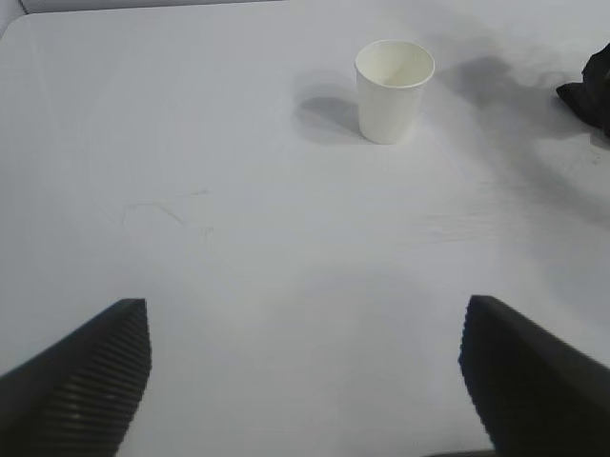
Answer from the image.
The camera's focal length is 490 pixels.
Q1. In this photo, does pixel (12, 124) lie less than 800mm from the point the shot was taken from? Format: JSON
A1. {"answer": true}

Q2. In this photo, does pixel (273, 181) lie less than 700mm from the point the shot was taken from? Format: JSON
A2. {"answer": true}

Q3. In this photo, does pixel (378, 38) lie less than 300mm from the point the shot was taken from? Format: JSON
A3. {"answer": false}

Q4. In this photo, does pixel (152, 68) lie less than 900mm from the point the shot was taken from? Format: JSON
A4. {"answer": true}

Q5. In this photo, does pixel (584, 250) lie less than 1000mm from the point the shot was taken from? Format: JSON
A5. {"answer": true}

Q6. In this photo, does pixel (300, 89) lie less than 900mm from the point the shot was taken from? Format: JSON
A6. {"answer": true}

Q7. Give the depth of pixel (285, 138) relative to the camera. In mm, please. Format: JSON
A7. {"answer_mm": 513}

